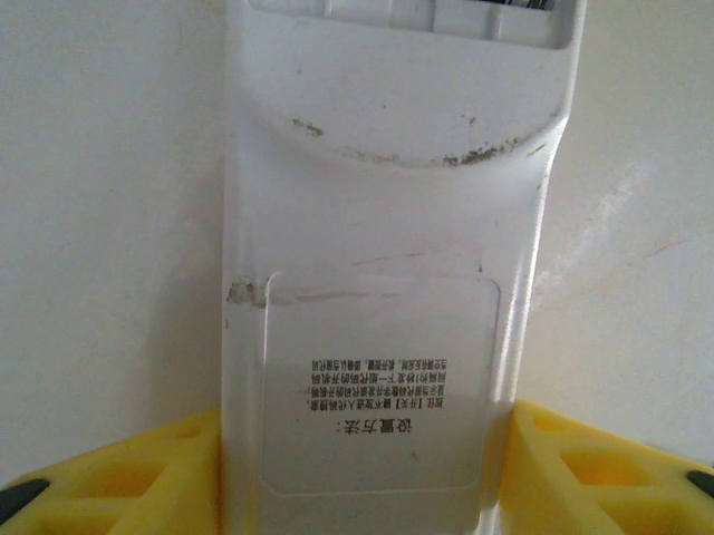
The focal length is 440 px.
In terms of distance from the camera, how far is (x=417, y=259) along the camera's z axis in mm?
71

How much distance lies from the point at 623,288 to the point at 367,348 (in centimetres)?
6.3

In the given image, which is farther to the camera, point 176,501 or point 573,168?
point 573,168

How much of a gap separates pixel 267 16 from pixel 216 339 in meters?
0.059

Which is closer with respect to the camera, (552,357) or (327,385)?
(327,385)

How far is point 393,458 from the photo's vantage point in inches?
3.03

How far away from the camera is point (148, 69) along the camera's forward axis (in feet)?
0.249

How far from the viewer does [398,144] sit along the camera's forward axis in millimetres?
65

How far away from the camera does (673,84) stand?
8.8 centimetres

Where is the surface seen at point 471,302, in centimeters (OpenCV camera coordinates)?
(1.9, 0.6, 7.5)

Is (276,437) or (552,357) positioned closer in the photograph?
(276,437)

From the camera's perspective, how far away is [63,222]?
0.080m

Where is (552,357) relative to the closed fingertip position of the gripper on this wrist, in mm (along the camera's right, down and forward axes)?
(43, -14, 6)

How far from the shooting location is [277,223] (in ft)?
0.220

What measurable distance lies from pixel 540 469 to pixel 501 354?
0.019 meters

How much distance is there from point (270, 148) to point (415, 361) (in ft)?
0.137

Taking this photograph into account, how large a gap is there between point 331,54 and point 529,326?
0.069m

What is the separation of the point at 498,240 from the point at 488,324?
0.59 inches

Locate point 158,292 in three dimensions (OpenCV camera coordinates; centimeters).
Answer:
(-3.9, 0.5, 8.5)

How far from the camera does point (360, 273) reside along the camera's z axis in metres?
0.070

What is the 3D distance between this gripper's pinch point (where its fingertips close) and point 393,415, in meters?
0.021

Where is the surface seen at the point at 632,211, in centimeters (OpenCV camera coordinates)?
(5.9, -1.2, 9.4)

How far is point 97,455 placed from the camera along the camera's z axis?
0.071 m

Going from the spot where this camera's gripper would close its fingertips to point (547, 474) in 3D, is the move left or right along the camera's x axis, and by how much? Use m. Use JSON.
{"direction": "right", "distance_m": 0.027}
